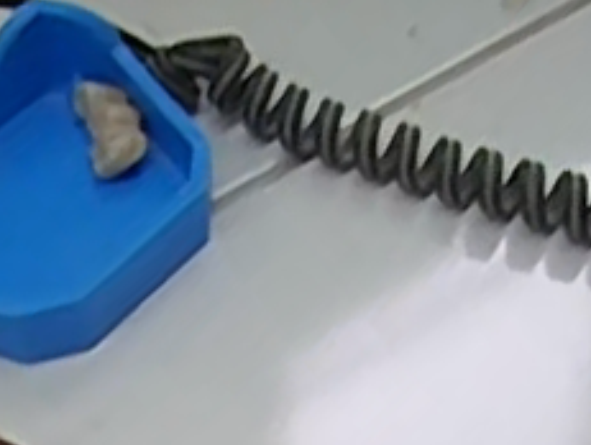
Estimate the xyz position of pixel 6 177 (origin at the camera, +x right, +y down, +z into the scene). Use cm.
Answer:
(-6.4, -1.0, 32.5)

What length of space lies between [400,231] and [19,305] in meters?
0.087

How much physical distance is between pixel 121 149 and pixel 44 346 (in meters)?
0.051

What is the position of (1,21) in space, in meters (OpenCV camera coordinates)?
(-0.065, -0.045, 0.329)

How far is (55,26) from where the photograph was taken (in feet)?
1.080

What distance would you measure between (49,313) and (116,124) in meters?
0.056

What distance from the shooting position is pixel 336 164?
1.075 ft

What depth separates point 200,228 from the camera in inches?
12.38

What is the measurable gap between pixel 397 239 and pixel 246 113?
0.045m

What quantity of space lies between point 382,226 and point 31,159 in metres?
0.080

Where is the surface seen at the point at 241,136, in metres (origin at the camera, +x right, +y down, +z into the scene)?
(-0.012, -0.020, 0.337)

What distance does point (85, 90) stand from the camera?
33.2 centimetres

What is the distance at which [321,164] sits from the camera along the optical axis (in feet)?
1.082

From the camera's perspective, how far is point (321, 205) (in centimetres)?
32.3

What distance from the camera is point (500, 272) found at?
0.330 metres

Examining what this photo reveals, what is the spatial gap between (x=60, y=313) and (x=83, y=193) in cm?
4.1

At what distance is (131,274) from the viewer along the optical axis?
29.9 centimetres

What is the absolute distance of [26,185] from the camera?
32.3 centimetres
